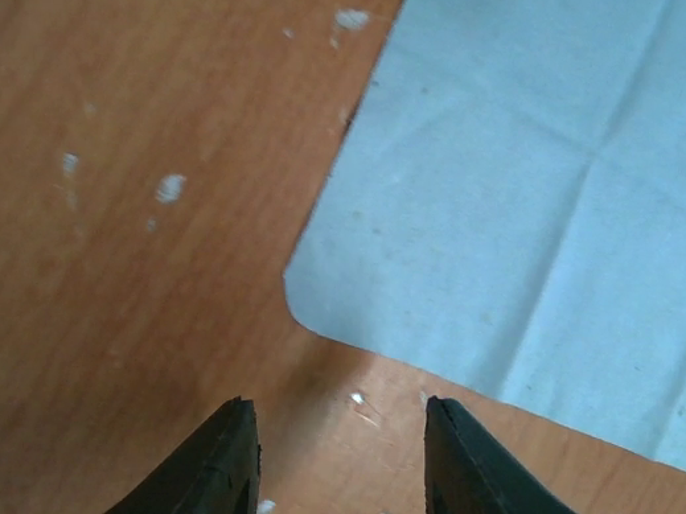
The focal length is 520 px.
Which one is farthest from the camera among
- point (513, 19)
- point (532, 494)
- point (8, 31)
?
point (513, 19)

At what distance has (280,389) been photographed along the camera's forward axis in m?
0.111

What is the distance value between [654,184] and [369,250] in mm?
73

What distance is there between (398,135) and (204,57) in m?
0.041

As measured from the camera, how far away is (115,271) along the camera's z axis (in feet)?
0.323

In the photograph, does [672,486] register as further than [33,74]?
Yes

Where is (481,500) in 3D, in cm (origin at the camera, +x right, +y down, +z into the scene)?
(1.8, 3.1, 6.6)

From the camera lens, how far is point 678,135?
12.4 cm

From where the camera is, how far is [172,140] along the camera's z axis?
97 millimetres

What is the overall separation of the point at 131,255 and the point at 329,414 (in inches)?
2.12

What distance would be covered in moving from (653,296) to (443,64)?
80 mm

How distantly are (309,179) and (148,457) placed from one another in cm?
6.6

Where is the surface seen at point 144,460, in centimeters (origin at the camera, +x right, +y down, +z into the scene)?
(-4.1, 4.2, 10.6)

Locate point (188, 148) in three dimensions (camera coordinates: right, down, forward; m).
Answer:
(-0.030, -0.021, 0.098)

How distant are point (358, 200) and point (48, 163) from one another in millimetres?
59

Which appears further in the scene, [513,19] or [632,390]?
[632,390]

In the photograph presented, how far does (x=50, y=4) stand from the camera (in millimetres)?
88

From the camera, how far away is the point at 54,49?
0.292 feet

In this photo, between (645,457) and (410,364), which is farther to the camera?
(645,457)

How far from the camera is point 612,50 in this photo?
0.381 ft

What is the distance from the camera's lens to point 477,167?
0.371 feet

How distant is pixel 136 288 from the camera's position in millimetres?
100

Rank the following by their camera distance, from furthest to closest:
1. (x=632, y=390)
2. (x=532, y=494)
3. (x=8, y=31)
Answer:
(x=632, y=390)
(x=8, y=31)
(x=532, y=494)
